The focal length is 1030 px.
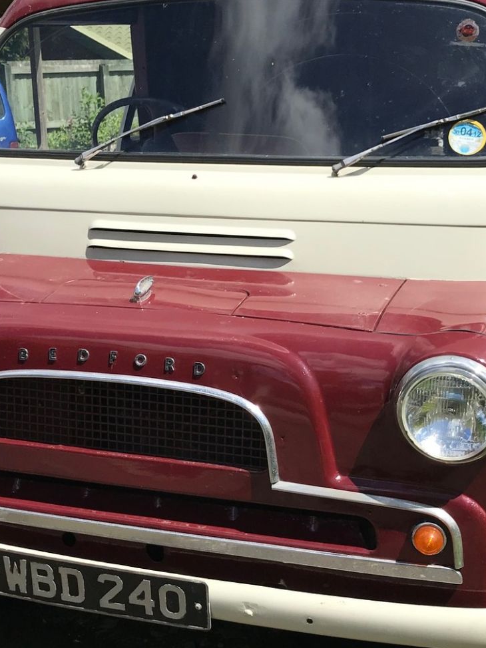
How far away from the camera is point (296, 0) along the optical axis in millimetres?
3318

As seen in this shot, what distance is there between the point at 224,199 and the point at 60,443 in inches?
38.6

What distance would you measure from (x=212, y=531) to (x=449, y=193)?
1229mm

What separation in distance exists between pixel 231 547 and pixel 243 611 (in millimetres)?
160

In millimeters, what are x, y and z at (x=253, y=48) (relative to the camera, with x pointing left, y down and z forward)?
(-33, -888, 3322)

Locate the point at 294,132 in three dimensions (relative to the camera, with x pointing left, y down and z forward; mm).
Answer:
(-162, -601, 3237)

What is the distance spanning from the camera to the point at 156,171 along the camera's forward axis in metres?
3.33

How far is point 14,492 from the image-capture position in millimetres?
2721

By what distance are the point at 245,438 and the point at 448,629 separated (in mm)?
629

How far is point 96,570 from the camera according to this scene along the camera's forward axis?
2.60m

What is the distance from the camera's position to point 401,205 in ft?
9.91

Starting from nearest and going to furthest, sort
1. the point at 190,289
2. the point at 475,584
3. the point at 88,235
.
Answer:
the point at 475,584
the point at 190,289
the point at 88,235

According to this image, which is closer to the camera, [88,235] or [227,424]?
[227,424]

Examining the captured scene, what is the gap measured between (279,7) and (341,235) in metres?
0.83

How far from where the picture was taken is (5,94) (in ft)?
12.6

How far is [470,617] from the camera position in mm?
2331

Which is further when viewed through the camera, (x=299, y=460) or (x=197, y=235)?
(x=197, y=235)

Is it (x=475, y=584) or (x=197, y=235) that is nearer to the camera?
(x=475, y=584)

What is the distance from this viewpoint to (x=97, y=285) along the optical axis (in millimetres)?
2882

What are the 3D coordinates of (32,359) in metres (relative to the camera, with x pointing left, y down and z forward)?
(0.53, 0.09, 2.56)

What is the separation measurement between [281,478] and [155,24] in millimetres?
1797

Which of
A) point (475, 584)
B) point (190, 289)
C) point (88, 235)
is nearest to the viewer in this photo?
point (475, 584)

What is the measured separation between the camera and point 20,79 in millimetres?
3807
